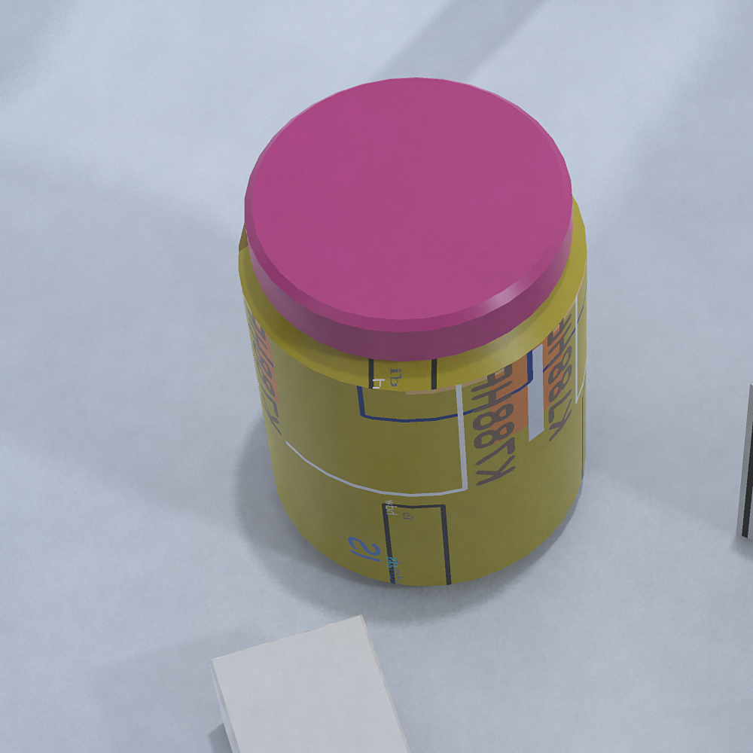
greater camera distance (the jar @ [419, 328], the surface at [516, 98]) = The surface at [516, 98].
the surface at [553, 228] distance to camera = 584mm.
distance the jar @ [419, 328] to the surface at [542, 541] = 107mm.
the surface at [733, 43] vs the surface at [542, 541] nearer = The surface at [542, 541].
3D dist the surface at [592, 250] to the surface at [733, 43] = 88mm.
